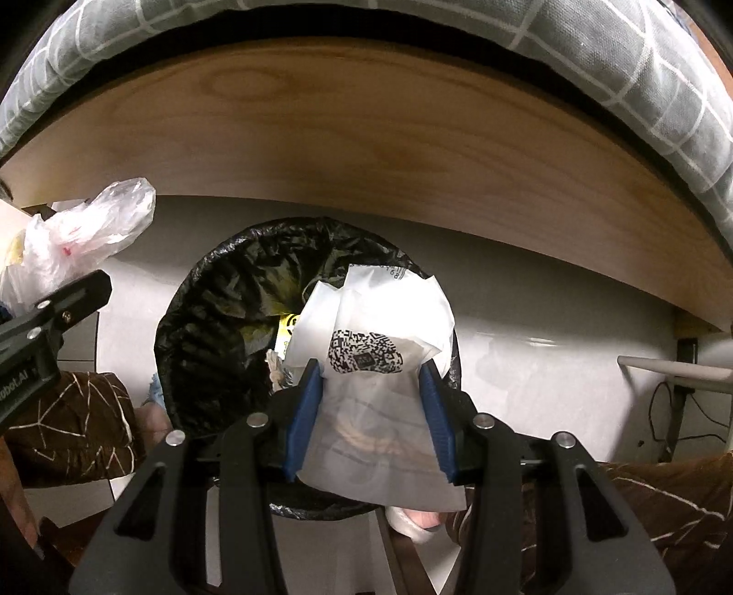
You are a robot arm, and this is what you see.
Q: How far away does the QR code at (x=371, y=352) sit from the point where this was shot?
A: The QR code at (x=371, y=352) sits about 103 millimeters away.
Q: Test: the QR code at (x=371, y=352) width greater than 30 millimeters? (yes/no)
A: no
